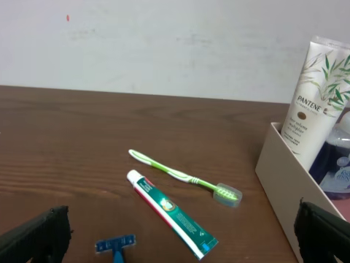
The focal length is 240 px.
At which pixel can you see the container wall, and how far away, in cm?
[300,191], 25.5 cm

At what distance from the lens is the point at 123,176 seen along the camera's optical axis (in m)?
0.354

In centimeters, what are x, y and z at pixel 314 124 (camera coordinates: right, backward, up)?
(16.3, -27.3, 0.8)

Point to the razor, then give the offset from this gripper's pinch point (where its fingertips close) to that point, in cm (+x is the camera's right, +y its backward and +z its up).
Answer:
[116,247], offset (-6.3, -16.0, -9.1)

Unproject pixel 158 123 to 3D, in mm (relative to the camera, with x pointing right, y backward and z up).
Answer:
(-36, -495, 17)

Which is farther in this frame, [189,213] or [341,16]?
[341,16]

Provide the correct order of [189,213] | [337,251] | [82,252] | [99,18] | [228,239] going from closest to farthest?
[337,251]
[82,252]
[228,239]
[189,213]
[99,18]

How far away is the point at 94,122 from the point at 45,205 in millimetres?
211

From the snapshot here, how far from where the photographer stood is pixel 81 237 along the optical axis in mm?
264

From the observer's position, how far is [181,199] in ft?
1.066

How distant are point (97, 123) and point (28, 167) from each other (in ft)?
0.511

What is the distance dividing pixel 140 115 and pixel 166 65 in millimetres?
149

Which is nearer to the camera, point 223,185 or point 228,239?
point 228,239

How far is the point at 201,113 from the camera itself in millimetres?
548

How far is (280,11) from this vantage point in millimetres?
516

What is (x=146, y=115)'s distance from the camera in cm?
51.6

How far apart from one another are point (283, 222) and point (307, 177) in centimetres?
7.9

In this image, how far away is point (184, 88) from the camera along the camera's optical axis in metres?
0.608

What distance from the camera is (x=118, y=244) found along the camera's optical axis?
0.848 ft

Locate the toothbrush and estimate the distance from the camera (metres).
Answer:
(183, 175), 0.351 metres
